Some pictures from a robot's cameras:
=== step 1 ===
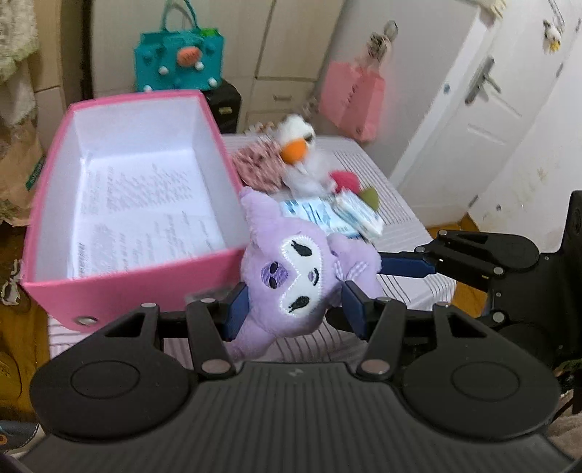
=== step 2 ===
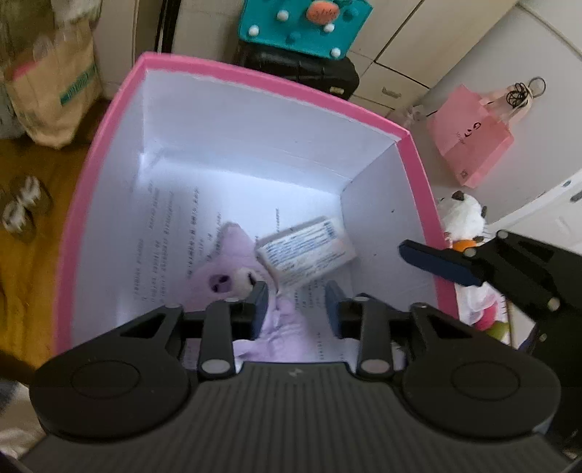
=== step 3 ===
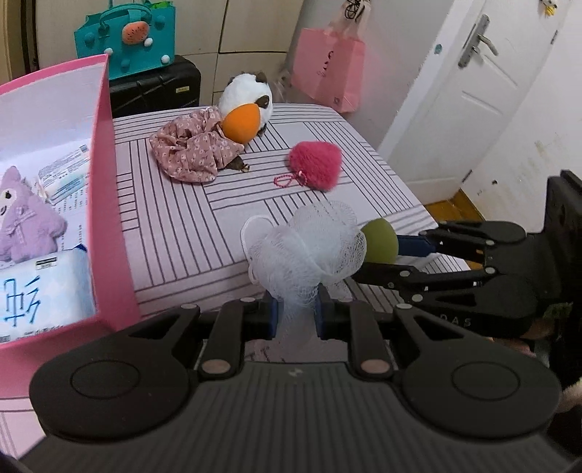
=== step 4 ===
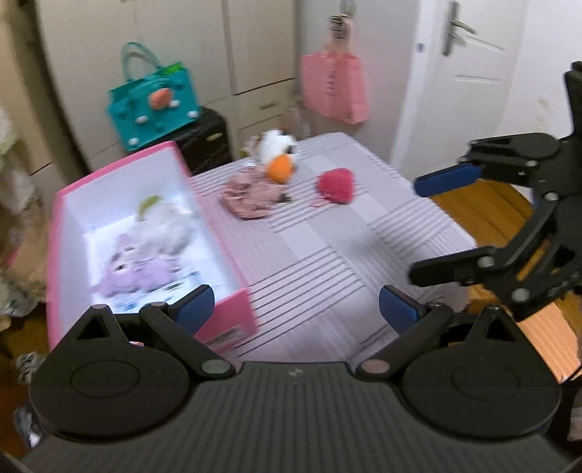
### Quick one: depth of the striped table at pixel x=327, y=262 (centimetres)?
Approx. 36 centimeters.

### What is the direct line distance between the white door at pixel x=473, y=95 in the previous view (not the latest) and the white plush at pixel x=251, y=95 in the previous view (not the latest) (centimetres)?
Approx. 99 centimeters.

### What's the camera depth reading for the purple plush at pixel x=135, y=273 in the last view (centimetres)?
Approx. 30 centimeters.

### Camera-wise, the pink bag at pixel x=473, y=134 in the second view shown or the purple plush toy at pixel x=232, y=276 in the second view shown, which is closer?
The purple plush toy.

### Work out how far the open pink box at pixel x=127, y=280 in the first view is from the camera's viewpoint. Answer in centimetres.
Approx. 17 centimeters.

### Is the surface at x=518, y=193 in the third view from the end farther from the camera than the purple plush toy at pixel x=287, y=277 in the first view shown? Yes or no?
Yes.

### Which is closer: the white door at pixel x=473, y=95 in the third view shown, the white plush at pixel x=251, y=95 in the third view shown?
The white plush.

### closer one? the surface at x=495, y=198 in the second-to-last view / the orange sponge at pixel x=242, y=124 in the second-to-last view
The orange sponge at pixel x=242, y=124 in the second-to-last view.

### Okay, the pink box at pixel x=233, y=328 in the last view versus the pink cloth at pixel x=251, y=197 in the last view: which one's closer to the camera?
The pink box.

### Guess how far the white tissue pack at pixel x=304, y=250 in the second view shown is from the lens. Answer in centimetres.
Approx. 22 centimeters.

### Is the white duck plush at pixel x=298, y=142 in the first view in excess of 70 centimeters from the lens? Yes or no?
No.

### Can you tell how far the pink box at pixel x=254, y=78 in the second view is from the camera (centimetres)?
Approx. 15 centimeters.

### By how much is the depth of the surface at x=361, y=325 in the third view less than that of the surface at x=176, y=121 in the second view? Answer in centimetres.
9 centimeters.

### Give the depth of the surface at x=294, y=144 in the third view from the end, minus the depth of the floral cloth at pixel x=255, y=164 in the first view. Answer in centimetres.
-19 centimeters.

